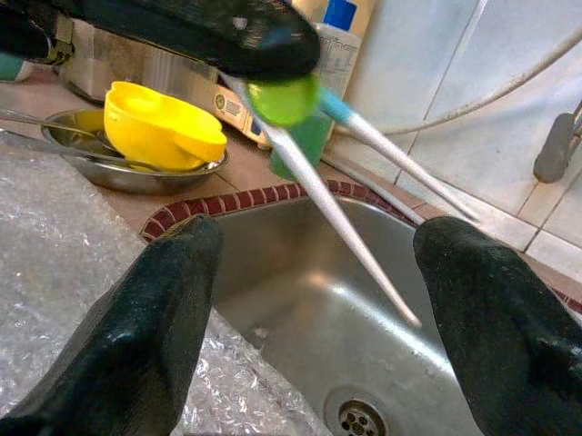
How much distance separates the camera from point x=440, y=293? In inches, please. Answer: Estimated at 3.5 in.
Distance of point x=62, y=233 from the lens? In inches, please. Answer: Its depth is about 8.4 in.
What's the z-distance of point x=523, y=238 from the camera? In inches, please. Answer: That's 17.8 in.
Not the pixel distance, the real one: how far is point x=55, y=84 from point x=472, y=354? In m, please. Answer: They're about 0.612 m apart.
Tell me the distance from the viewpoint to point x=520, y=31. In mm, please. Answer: 424 mm, roughly.
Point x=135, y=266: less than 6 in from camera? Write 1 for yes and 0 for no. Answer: 1
